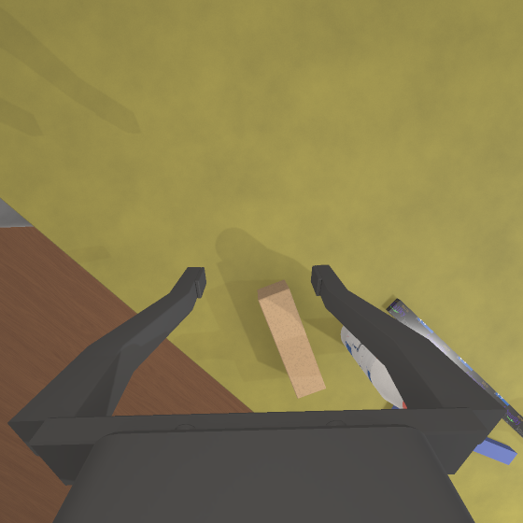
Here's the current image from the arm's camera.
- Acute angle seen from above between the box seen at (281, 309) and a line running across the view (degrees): 69 degrees
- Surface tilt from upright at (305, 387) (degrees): 90 degrees
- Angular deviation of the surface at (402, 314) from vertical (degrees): 90 degrees
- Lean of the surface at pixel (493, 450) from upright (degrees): 89 degrees
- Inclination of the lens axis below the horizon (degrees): 79 degrees
